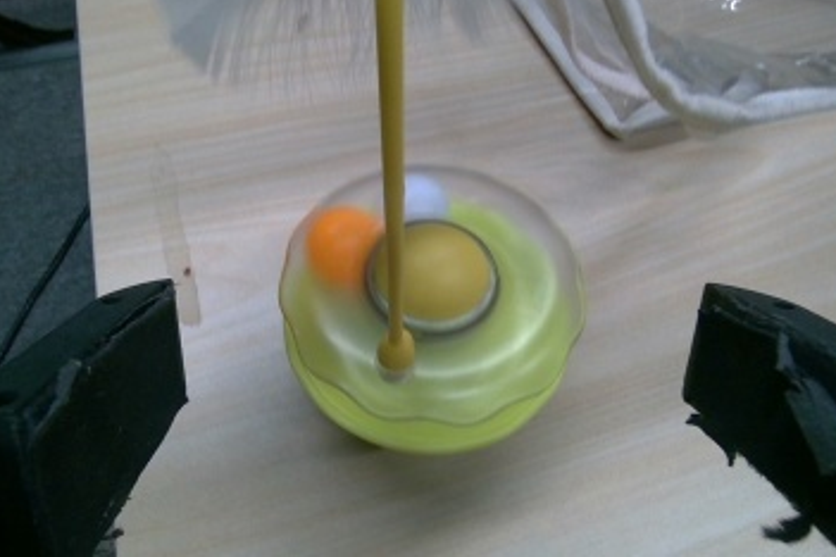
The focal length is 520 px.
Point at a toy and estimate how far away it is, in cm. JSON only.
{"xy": [432, 379], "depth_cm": 13.1}
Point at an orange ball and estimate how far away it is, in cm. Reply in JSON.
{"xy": [341, 241], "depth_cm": 15.0}
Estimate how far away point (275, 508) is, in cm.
16.8
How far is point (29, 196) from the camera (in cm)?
95.4
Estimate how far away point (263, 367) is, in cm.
18.9
